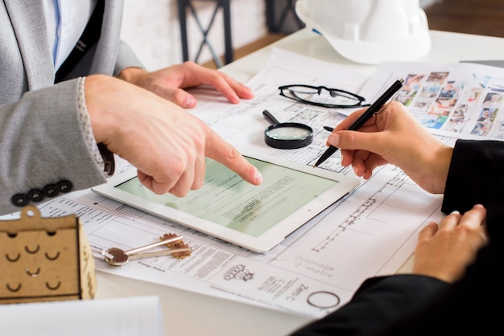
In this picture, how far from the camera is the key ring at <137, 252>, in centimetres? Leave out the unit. 89.5
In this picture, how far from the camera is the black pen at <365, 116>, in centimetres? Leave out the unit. 105.9
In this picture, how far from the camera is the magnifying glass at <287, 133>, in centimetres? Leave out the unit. 114.3
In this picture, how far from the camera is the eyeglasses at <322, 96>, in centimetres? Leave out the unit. 128.3
